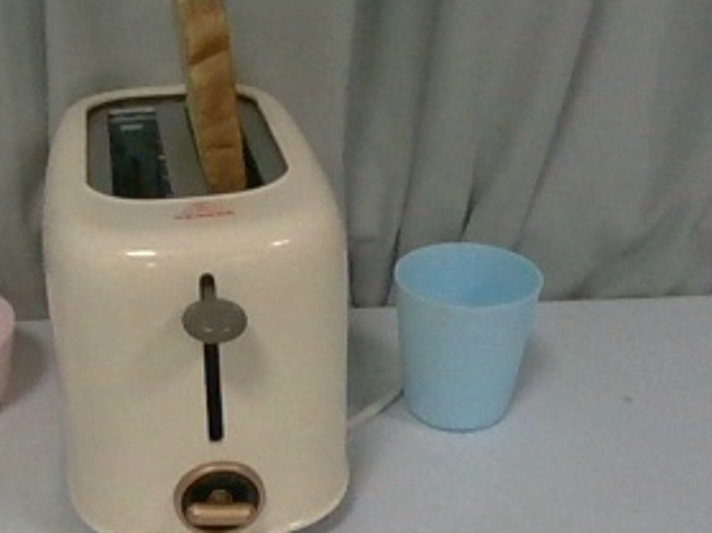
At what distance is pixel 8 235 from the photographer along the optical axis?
0.60 metres

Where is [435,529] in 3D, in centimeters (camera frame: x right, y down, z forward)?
(3.8, 12.6, 48.6)

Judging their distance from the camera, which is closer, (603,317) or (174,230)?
(174,230)

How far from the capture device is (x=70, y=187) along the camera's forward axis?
0.43 m

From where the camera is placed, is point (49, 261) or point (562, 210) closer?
point (49, 261)

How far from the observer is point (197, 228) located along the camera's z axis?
0.40 m

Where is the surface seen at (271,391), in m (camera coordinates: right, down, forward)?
(-0.035, 0.052, 0.417)

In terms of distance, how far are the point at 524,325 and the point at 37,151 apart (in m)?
0.29

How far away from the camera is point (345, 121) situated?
1.940 ft

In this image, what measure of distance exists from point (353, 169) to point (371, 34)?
0.08 m

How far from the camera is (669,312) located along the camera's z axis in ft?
2.31

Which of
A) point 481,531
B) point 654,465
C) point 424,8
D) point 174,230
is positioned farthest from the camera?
point 424,8

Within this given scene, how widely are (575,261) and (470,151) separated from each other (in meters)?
0.12

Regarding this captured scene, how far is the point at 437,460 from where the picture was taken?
537 mm

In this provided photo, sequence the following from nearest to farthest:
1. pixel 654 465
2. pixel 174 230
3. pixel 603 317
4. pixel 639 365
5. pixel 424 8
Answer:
pixel 174 230
pixel 654 465
pixel 424 8
pixel 639 365
pixel 603 317

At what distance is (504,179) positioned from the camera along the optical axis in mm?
636

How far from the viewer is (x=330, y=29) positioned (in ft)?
1.83

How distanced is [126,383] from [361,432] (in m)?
0.19

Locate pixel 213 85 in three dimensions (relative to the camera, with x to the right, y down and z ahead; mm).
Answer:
(-62, -78, 444)

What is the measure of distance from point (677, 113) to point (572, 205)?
0.08 meters

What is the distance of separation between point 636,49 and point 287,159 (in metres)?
0.25

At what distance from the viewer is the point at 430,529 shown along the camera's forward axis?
48.6 cm

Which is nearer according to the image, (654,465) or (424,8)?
(654,465)
